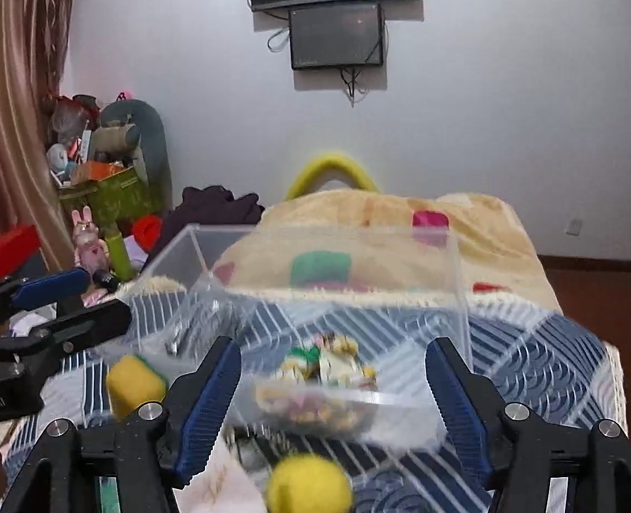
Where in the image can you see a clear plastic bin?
(457, 275)

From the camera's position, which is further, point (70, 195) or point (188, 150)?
point (188, 150)

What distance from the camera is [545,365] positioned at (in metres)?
0.204

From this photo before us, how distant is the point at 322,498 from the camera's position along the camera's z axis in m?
0.145

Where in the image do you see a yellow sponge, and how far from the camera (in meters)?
(134, 385), 0.170 meters

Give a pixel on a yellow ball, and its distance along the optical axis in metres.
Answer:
(311,493), 0.147 metres

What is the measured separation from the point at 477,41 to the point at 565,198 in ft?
2.841

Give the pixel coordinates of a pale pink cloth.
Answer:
(225, 507)

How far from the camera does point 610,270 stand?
4.678 ft

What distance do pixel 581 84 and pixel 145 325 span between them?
1786 millimetres

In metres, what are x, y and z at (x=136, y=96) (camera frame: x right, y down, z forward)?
(-1.002, -0.889, 1.557)

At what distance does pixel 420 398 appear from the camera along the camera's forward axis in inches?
5.97

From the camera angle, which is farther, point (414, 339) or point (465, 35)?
point (465, 35)

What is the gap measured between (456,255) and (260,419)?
180mm

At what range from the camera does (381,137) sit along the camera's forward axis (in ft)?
4.735

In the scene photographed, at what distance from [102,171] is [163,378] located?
5.127 ft

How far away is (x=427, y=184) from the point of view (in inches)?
59.12

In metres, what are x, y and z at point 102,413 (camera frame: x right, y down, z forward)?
(-0.193, 0.139, 0.239)

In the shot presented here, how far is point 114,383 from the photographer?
0.168m

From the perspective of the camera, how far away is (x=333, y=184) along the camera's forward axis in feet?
5.207

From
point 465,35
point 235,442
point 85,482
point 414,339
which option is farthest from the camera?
point 465,35
